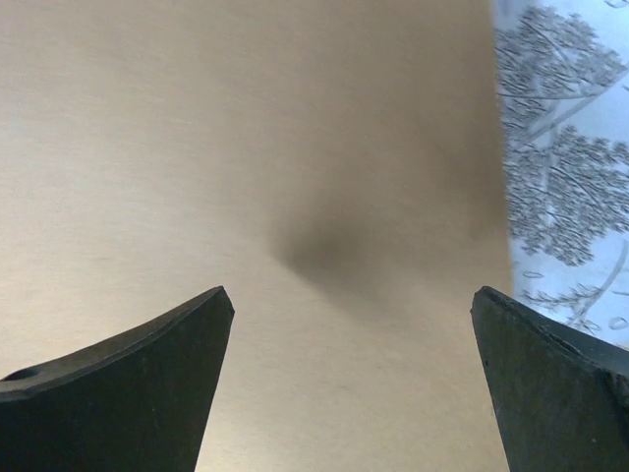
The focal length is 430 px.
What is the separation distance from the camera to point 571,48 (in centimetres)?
15.5

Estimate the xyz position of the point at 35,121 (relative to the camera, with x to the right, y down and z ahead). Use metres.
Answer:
(-0.105, -0.043, 0.170)

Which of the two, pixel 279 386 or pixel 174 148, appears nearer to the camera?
pixel 174 148

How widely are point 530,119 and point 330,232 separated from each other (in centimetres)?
9.7

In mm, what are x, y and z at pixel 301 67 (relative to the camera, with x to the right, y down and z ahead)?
(-5, -67, 170)

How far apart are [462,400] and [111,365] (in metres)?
0.162

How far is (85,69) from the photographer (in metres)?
0.169

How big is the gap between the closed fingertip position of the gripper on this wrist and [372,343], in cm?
5.1

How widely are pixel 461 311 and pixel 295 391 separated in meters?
0.084

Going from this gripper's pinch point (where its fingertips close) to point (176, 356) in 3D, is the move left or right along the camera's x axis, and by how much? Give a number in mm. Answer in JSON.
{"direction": "left", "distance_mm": 46}

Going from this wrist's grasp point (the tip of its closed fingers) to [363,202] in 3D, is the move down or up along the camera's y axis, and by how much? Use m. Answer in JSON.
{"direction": "up", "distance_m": 0.034}

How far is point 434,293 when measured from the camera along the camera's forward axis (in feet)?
0.615

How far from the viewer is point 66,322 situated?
165 mm

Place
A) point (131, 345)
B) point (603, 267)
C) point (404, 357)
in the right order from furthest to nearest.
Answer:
point (404, 357), point (603, 267), point (131, 345)

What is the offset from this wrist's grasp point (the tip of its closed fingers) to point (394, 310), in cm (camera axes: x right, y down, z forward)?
(2.3, 1.3, 3.9)

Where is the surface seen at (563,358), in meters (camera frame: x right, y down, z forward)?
(0.049, 0.024, 0.078)

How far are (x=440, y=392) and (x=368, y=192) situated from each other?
99 millimetres

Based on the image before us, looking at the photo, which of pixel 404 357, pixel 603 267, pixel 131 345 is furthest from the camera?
pixel 404 357

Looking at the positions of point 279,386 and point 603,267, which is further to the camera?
point 279,386

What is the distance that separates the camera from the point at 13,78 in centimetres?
16.7

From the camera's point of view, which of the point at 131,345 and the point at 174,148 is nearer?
the point at 131,345

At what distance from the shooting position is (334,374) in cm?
19.1

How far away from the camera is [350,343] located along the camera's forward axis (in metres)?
0.188

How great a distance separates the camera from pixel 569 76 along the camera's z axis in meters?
0.157

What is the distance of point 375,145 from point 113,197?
0.108 metres

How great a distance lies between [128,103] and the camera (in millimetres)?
170

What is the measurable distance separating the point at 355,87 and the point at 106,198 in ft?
0.358
